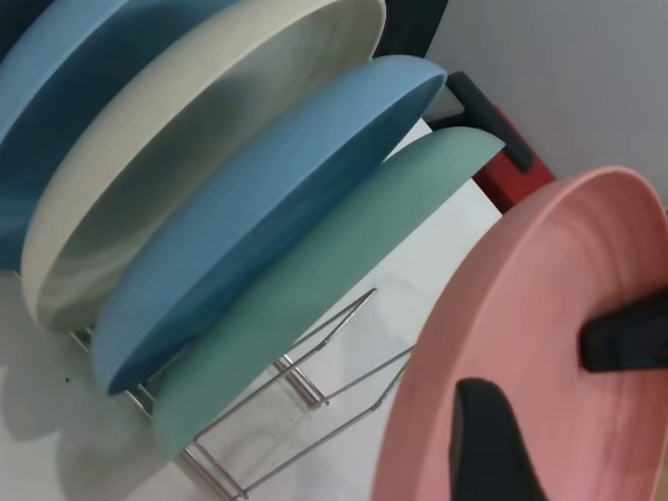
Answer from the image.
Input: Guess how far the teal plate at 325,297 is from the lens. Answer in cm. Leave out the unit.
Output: 23.6
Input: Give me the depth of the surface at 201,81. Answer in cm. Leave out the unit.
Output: 22.8
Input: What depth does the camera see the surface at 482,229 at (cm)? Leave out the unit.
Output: 70.5
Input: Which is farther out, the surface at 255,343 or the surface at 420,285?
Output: surface at 420,285
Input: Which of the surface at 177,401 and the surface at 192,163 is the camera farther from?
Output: surface at 192,163
